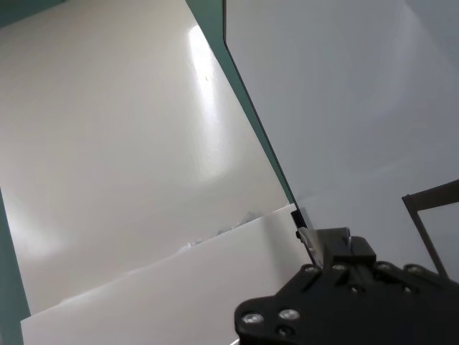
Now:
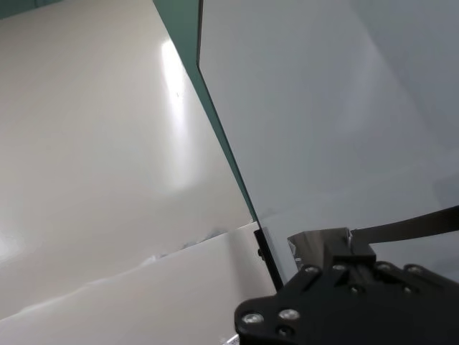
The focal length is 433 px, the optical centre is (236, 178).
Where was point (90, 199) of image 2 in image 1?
[124, 189]
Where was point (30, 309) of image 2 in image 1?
[70, 299]
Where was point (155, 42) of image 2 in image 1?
[181, 28]
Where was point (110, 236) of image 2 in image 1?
[145, 224]
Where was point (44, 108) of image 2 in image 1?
[75, 100]
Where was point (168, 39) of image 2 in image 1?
[194, 23]
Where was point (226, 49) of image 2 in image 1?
[252, 17]
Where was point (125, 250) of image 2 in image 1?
[161, 238]
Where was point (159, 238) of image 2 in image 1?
[194, 225]
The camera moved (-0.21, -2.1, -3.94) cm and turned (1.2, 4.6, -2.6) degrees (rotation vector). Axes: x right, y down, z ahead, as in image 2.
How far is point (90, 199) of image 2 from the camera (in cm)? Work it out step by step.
Same point in image 1: (124, 189)
Lens distortion: small
With the camera's turn undone = (124, 189) rotated by (-1.2, -4.6, 2.6) degrees = (85, 192)
Shift in y = 192 - 199 = -7 px, too small to triangulate
Estimated depth ≈ 127.4 cm
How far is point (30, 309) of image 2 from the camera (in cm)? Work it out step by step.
Same point in image 1: (70, 299)
Lens distortion: small
With the camera's turn undone = (70, 299) rotated by (-1.2, -4.6, 2.6) degrees = (22, 305)
Shift in x = 22 - 30 = -8 px, too small to triangulate
Estimated depth ≈ 105.8 cm
